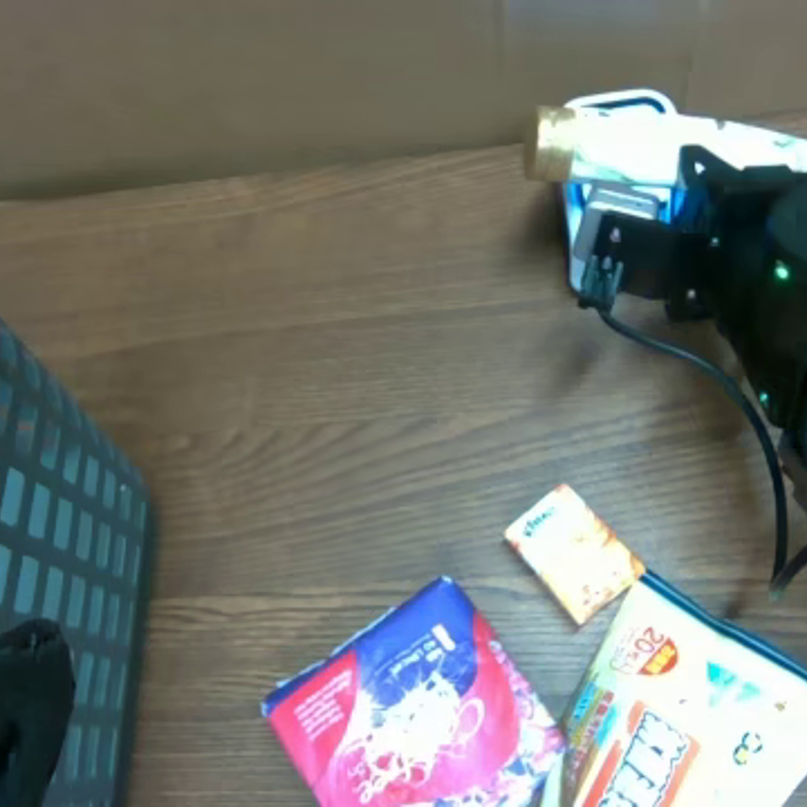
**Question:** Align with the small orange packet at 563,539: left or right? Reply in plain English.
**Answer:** To center on the small orange packet at 563,539, the arm must translate right.

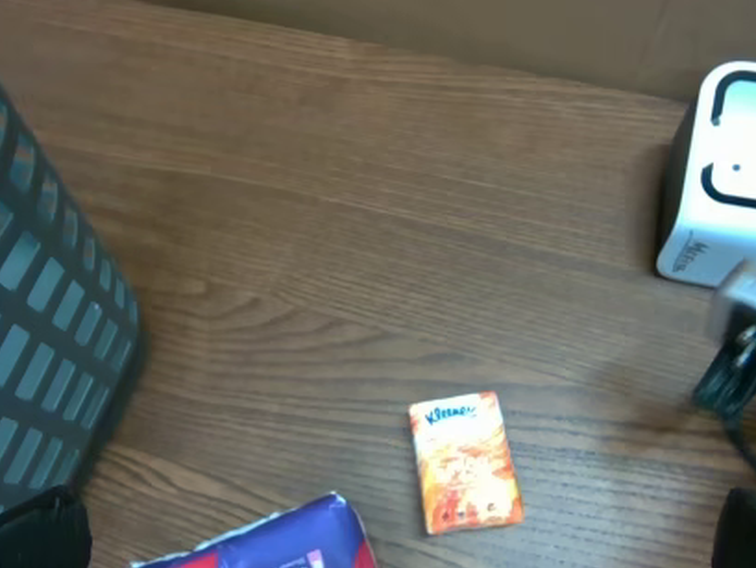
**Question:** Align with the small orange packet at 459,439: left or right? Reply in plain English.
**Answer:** To center on the small orange packet at 459,439, the arm must translate right.

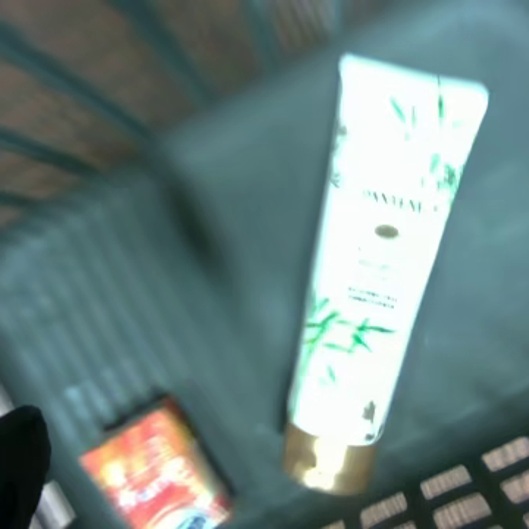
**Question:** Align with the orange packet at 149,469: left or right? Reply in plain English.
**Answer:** To center on the orange packet at 149,469, the arm must translate left.

